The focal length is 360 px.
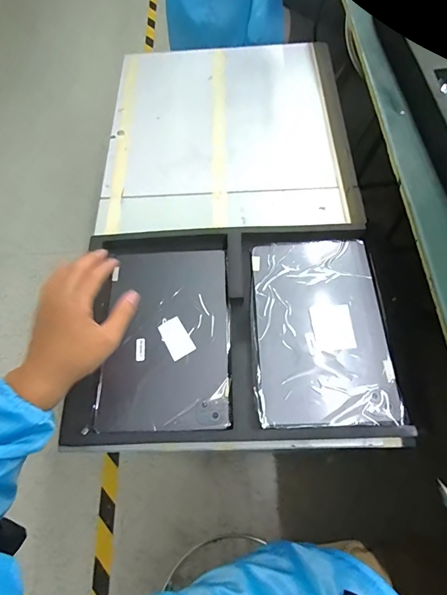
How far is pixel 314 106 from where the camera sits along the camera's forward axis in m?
0.68

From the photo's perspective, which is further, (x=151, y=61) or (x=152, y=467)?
(x=152, y=467)

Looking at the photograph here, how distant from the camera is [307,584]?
0.43 meters

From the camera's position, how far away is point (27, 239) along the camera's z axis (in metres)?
1.29

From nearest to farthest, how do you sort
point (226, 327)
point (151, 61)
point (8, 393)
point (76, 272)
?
1. point (8, 393)
2. point (76, 272)
3. point (226, 327)
4. point (151, 61)

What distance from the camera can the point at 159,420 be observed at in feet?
1.44

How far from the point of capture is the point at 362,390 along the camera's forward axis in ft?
1.45

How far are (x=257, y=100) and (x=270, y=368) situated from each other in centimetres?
51.1

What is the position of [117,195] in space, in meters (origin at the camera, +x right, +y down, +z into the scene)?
(-0.180, -0.174, 0.613)

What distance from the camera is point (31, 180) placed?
1.24 metres

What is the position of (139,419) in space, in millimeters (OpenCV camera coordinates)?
(-104, 150, 442)

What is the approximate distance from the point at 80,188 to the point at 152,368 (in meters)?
1.05

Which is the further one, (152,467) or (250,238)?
(152,467)

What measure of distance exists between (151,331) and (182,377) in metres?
0.08

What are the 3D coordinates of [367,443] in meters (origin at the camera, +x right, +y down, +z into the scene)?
(0.174, 0.176, 0.433)

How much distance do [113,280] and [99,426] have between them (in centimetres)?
20.3

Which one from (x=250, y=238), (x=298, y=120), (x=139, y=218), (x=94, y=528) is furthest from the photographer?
(x=94, y=528)

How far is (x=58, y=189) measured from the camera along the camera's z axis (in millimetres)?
1278

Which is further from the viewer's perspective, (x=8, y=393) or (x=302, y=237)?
(x=302, y=237)

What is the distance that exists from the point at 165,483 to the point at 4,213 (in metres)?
1.03

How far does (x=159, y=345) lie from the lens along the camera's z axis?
1.573 ft

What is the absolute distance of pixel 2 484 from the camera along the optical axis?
346mm

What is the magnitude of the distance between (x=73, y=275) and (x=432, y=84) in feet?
1.65
